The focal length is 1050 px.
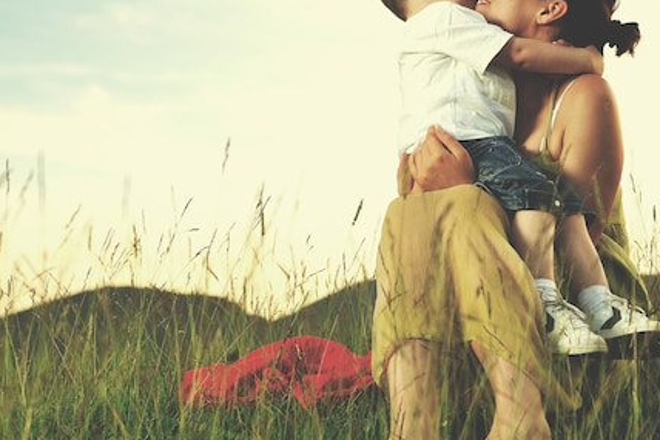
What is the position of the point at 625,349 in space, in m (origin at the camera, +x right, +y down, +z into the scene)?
(0.83, 0.36, 2.97)

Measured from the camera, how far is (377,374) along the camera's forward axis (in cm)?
317

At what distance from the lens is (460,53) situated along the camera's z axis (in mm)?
3210

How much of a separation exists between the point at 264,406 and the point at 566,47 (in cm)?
144

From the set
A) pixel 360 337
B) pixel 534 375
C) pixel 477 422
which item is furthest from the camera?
pixel 360 337

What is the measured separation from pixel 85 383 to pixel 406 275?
4.19 ft

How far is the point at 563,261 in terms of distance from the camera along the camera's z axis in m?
3.08

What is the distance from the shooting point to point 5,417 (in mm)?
3027

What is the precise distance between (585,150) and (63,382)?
1.95m

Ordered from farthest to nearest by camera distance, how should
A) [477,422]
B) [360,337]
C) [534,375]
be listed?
[360,337] → [477,422] → [534,375]

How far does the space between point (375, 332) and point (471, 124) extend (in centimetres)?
69

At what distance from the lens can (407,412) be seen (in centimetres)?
296

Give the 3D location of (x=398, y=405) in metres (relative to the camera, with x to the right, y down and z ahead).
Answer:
(0.19, 0.52, 2.95)

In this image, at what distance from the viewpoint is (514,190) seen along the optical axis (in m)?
2.97

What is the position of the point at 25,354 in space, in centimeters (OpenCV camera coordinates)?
(-105, 46, 367)

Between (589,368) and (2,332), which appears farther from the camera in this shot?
(2,332)

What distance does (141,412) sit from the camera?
3.51 m

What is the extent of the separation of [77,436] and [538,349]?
4.65 ft

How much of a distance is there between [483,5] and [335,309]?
166 cm

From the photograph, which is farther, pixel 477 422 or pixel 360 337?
pixel 360 337

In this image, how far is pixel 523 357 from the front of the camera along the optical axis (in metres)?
2.81

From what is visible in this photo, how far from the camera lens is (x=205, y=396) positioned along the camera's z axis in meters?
3.53
